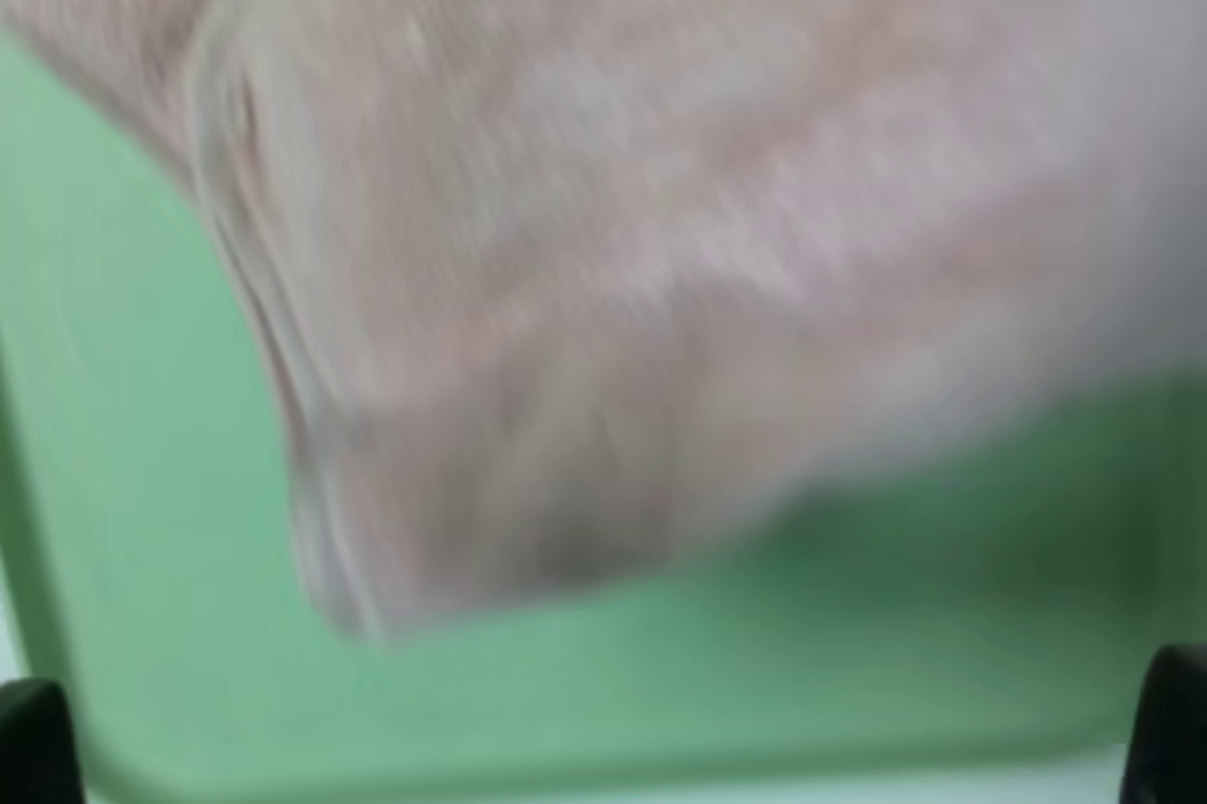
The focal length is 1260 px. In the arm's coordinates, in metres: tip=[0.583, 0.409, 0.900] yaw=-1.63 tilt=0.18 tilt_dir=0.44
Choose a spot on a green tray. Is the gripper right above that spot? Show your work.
Green tray: pixel (972, 610)
Spot straight below the gripper: (625, 415)
Gap right in the picture ≈ 0.077 m
Gap up in the picture ≈ -0.045 m
Picture right, in the arm's axes = (cos(yaw), sin(yaw)) = (cos(-1.63), sin(-1.63)) = (-0.059, -0.998)
Picture up, in the arm's axes = (-sin(yaw), cos(yaw)) = (0.998, -0.059)
Move = gap right × picture right + gap up × picture up = 0.077 × (-0.059, -0.998) + (-0.045) × (0.998, -0.059) = (-0.049, -0.074) m
Target = tip + move = (0.583, 0.409) + (-0.049, -0.074) = (0.534, 0.335) m
Length of the move = √((-0.049)² + (-0.074)²) = 0.089 m
Lined up (within 0.02 m)? 0.089 ≥ 0.02, so no
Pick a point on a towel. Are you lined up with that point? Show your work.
Towel: pixel (625, 245)
Spot straight below the gripper: (625, 415)
Gap right in the picture ≈ 0.001 m
Gap up in the picture ≈ 0.036 m
Picture right, in the arm's axes = (cos(yaw), sin(yaw)) = (cos(-1.63), sin(-1.63)) = (-0.059, -0.998)
Picture up, in the arm's axes = (-sin(yaw), cos(yaw)) = (0.998, -0.059)
Move = gap right × picture right + gap up × picture up = 0.001 × (-0.059, -0.998) + 0.036 × (0.998, -0.059) = (0.036, -0.003) m
Target = tip + move = (0.583, 0.409) + (0.036, -0.003) = (0.619, 0.406) m
Length of the move = √(0.036² + (-0.003)²) = 0.036 m
Lined up (within 0.02 m)? 0.036 ≥ 0.02, so no
